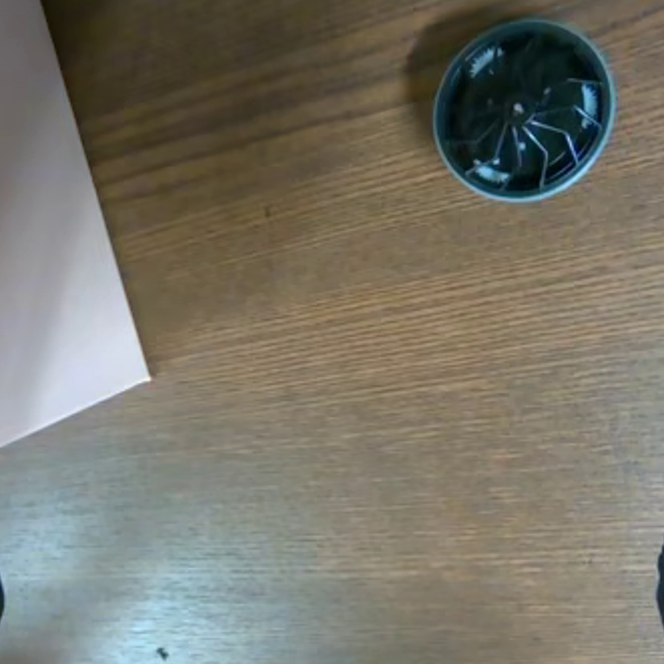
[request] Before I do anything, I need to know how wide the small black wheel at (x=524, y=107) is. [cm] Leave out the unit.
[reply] 5
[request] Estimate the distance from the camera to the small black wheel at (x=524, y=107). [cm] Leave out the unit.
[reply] 19
